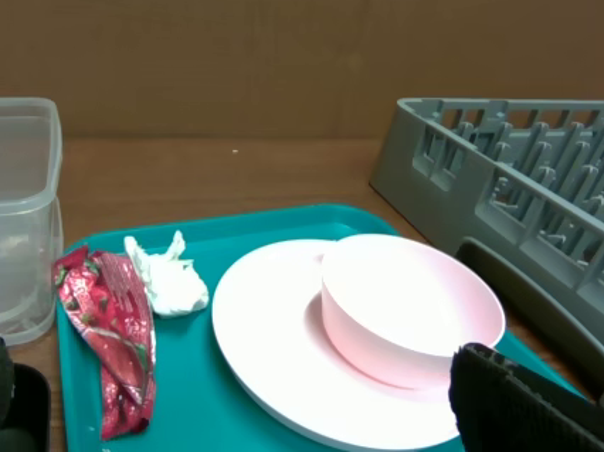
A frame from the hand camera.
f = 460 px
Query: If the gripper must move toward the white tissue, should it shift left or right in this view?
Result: left
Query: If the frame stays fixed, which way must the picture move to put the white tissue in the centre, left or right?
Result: right
